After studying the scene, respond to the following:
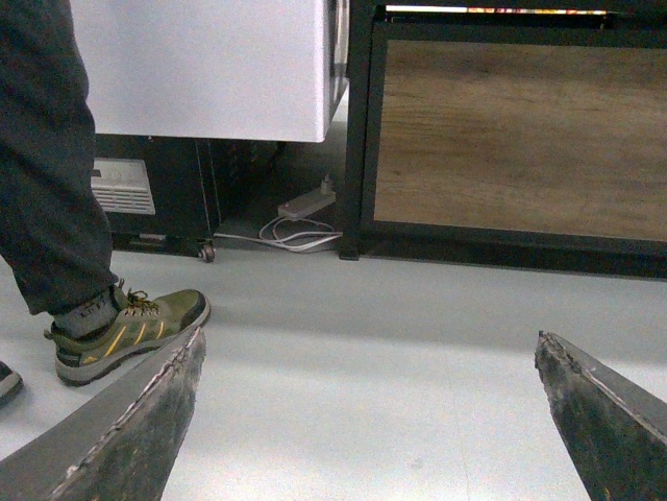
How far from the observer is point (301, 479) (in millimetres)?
593

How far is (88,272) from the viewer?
657 millimetres

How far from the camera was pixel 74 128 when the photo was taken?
577 mm

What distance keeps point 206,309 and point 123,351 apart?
6.90 inches

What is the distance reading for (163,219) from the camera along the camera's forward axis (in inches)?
39.37

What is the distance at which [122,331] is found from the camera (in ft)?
2.41

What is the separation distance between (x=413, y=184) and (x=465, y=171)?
0.11m

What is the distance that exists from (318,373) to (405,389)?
6.26 inches

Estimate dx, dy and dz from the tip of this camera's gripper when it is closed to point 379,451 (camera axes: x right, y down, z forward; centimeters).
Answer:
(6.3, 27.9, 52.9)

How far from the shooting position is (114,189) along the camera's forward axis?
3.165ft

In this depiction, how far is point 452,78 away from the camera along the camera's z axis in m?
0.78

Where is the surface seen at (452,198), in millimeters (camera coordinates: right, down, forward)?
(263, -121, 907)

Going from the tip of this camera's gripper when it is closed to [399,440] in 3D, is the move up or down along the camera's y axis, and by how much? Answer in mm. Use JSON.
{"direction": "down", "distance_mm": 270}

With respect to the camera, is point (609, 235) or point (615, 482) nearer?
point (615, 482)

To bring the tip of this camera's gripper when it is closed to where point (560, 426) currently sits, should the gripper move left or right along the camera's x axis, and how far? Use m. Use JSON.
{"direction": "right", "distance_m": 0.041}

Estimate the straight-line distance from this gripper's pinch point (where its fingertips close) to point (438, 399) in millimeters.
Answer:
672

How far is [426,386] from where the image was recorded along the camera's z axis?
2.399ft

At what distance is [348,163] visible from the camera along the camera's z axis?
89.5 centimetres

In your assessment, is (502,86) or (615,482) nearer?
(615,482)

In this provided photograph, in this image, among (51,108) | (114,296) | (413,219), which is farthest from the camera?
(413,219)

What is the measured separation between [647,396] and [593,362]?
0.039 ft

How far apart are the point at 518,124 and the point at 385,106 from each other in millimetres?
264

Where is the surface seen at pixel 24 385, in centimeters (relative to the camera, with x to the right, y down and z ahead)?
(-54.6, 23.2, 72.8)

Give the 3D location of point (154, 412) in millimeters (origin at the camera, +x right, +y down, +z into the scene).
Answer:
(-33, 29, 76)

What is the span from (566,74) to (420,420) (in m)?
0.67

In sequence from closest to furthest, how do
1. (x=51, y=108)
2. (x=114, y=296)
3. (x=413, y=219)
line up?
(x=51, y=108)
(x=114, y=296)
(x=413, y=219)
